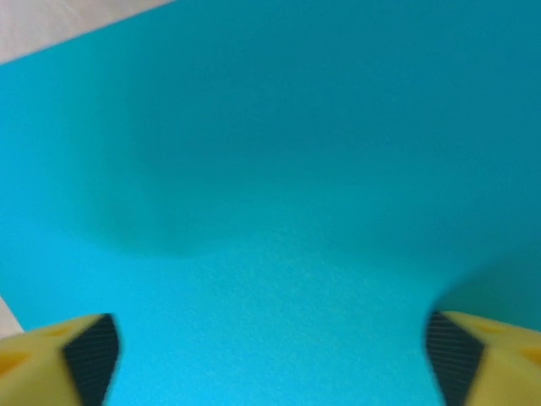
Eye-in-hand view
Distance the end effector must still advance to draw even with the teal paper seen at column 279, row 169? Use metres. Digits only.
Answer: 0.013
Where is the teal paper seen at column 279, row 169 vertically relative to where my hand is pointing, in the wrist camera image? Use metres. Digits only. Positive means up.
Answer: +0.043
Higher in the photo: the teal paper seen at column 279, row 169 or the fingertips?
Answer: the teal paper seen at column 279, row 169
